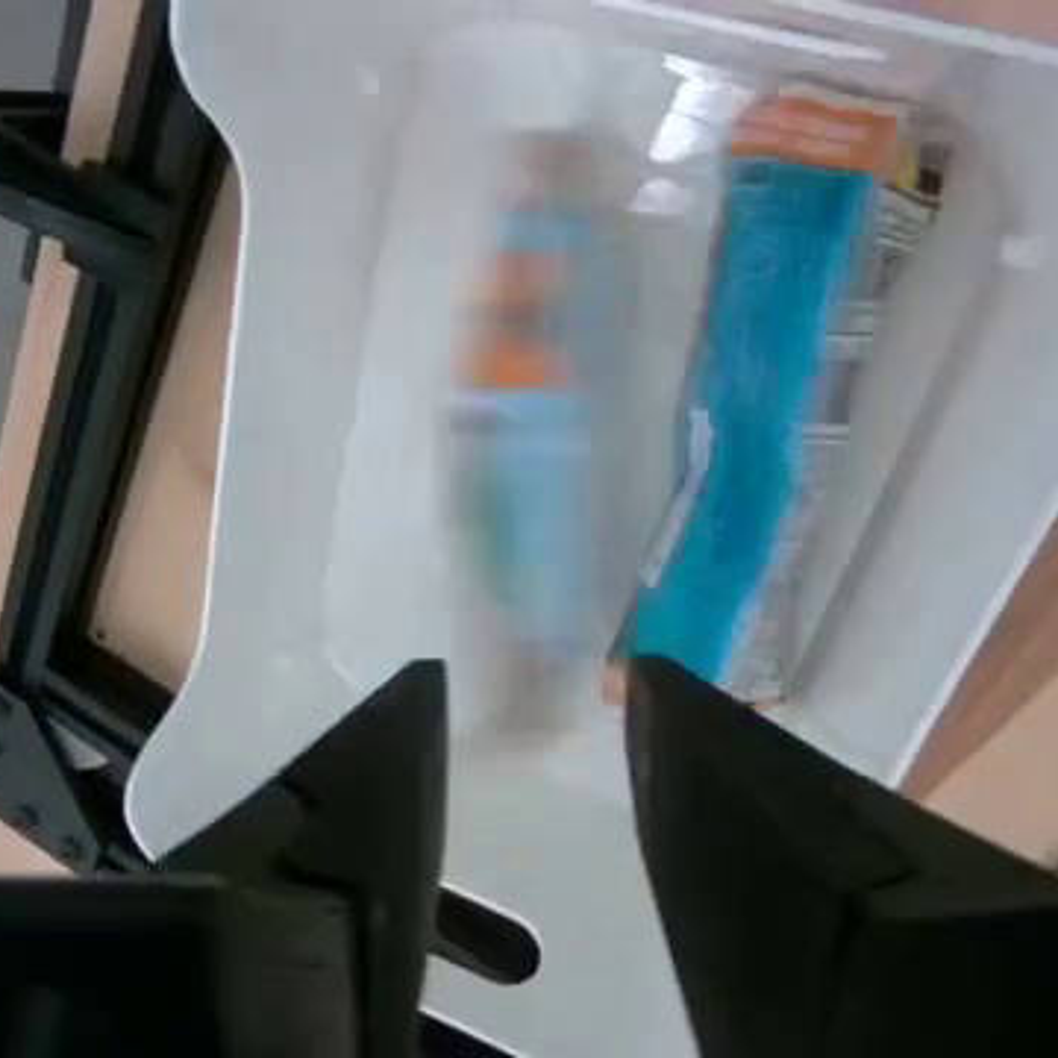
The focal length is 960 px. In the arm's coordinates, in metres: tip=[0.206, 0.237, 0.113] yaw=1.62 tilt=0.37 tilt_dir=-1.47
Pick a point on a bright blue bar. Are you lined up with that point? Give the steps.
Bright blue bar: at (774, 442)
Spot straight below the gripper: (685, 459)
Error right in the image ≈ 0.017 m
Error up in the image ≈ 0.006 m
Image right, in the arm's axes = (cos(yaw), sin(yaw)) = (cos(1.62), sin(1.62)) = (-0.049, 0.999)
Image up, in the arm's axes = (-sin(yaw), cos(yaw)) = (-0.999, -0.049)
Move = error right × image right + error up × image up = 0.017 × (-0.049, 0.999) + 0.006 × (-0.999, -0.049) = (-0.007, 0.017) m
New position = tip + move = (0.206, 0.237) + (-0.007, 0.017) = (0.199, 0.254) m
Distance to move = √((-0.007)² + 0.017²) = 0.018 m
Lined up (within 0.02 m)? 0.018 < 0.02, so yes
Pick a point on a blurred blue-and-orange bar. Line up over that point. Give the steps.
Blurred blue-and-orange bar: at (524, 442)
Spot straight below the gripper: (685, 459)
Error right in the image ≈ -0.038 m
Error up in the image ≈ -0.002 m
Image right, in the arm's axes = (cos(yaw), sin(yaw)) = (cos(1.62), sin(1.62)) = (-0.049, 0.999)
Image up, in the arm's axes = (-sin(yaw), cos(yaw)) = (-0.999, -0.049)
Move = error right × image right + error up × image up = -0.038 × (-0.049, 0.999) + (-0.002) × (-0.999, -0.049) = (0.004, -0.038) m
New position = tip + move = (0.206, 0.237) + (0.004, -0.038) = (0.210, 0.199) m
Distance to move = √(0.004² + (-0.038)²) = 0.038 m
Lined up to begin with (within 0.02 m)? 0.038 ≥ 0.02, so no
